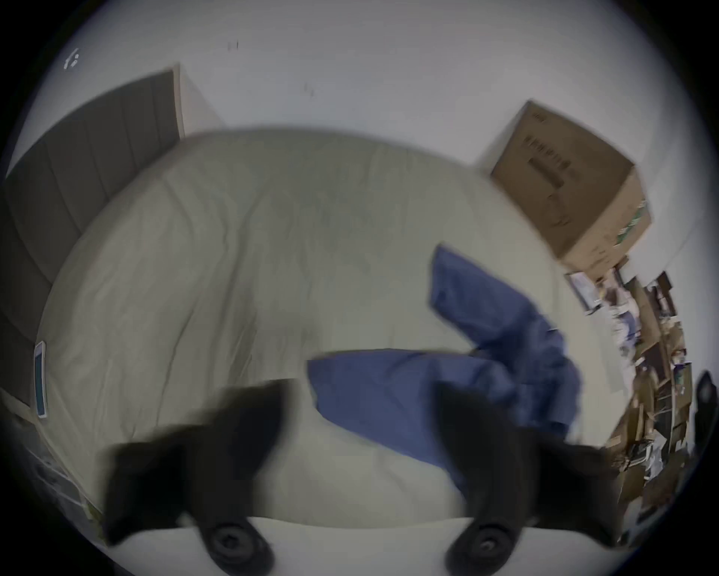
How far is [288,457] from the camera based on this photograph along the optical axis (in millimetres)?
146

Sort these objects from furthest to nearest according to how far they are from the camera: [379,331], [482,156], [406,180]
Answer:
[482,156] > [406,180] > [379,331]

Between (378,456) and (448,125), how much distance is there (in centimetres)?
106.8

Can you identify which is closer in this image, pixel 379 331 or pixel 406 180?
pixel 379 331

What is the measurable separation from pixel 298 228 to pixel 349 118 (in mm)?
701

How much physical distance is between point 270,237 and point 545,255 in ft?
2.383

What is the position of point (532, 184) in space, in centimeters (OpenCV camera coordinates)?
(70.6, -42.7, 61.1)

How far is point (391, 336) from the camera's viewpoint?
0.237 meters

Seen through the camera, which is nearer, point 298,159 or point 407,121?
point 298,159

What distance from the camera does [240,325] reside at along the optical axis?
20.2 centimetres

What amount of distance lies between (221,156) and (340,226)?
0.389 m

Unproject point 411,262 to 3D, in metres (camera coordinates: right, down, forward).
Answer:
(0.077, -0.039, 0.308)

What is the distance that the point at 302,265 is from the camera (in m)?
0.261

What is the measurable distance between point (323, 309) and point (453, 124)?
0.959m

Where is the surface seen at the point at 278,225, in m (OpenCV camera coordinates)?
(-0.120, -0.093, 0.289)

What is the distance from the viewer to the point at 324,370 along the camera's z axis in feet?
0.637

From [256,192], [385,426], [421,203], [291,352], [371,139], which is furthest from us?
[371,139]

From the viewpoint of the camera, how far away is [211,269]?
22.6 centimetres

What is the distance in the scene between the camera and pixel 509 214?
1.805ft

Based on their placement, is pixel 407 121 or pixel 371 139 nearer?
pixel 371 139

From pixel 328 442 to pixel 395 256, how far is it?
252 mm

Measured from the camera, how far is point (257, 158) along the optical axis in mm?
392

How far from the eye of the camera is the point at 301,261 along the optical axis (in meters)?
0.264
